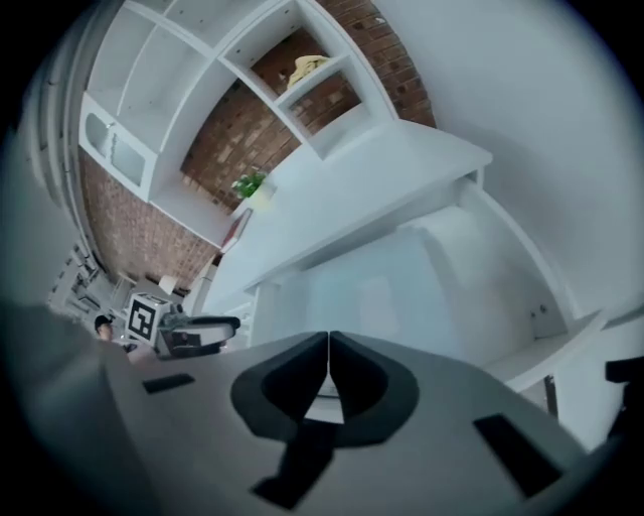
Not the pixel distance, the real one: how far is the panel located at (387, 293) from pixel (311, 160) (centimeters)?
Approx. 65.5 cm
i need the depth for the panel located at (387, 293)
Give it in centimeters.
Approx. 21.8 cm
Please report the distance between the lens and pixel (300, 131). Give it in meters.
Approx. 0.402 m
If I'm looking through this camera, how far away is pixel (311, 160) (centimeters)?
Approx. 61.7 cm
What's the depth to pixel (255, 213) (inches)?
Approx. 29.9 in
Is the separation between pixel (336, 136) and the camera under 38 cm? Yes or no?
No
